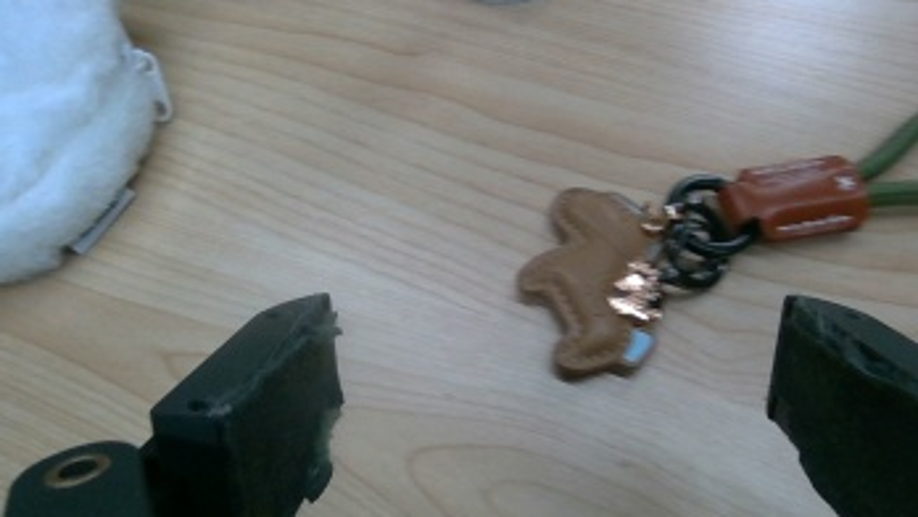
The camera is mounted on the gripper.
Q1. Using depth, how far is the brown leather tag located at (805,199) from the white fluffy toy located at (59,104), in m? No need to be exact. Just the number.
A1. 0.22

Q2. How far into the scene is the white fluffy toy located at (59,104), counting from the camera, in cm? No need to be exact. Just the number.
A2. 17

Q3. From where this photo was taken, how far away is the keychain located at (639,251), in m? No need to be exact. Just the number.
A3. 0.16

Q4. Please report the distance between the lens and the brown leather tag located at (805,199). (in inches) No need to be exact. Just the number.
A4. 6

